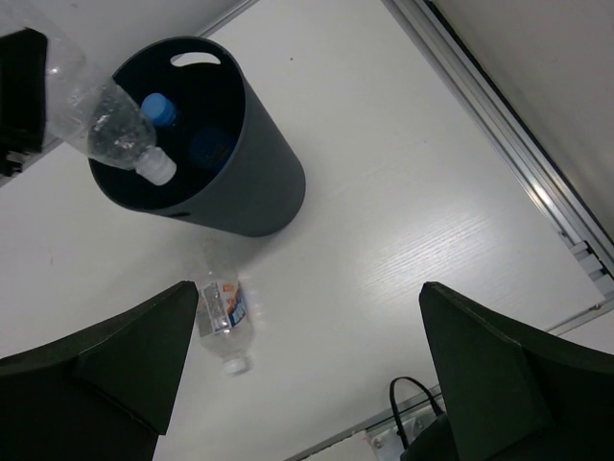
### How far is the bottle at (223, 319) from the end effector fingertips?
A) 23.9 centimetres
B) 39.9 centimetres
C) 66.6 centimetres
B) 39.9 centimetres

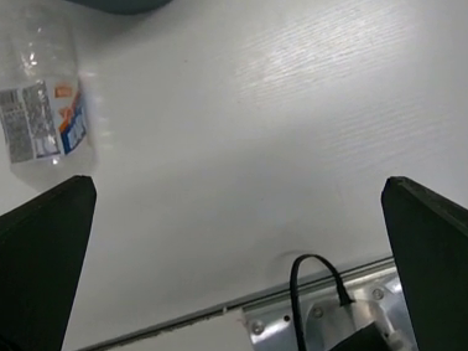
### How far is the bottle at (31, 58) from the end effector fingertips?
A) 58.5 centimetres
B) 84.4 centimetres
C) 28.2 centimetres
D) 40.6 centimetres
D) 40.6 centimetres

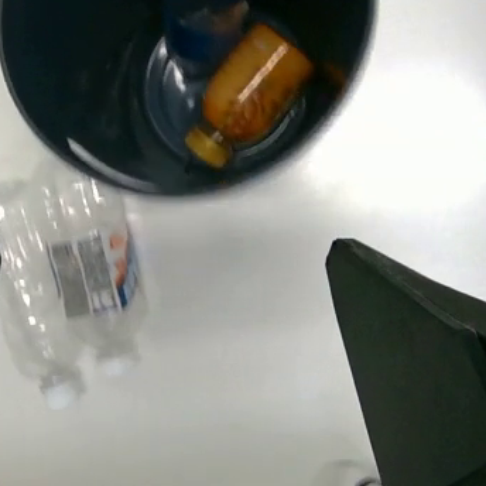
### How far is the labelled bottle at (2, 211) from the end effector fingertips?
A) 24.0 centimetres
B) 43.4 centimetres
B) 43.4 centimetres

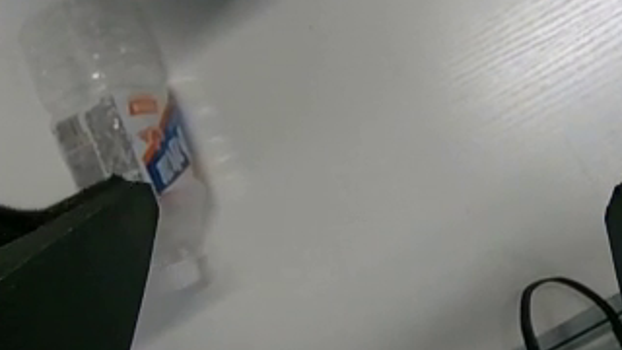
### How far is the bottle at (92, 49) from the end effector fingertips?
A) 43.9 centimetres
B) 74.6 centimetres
A) 43.9 centimetres

